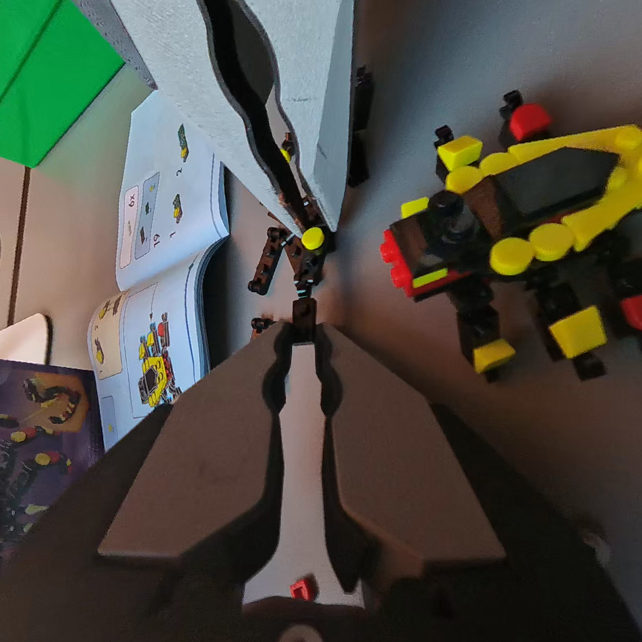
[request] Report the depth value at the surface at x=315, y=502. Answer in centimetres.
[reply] Approx. 14.0 centimetres.
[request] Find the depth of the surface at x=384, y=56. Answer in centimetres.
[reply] Approx. 16.8 centimetres.
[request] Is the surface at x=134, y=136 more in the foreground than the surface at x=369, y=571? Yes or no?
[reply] No.
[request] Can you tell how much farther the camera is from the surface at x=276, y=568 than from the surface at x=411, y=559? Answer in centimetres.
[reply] Approx. 8.3 centimetres.
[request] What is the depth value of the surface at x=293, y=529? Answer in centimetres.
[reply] Approx. 14.3 centimetres.
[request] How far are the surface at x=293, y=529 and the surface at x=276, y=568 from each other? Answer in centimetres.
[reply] Approx. 1.7 centimetres.
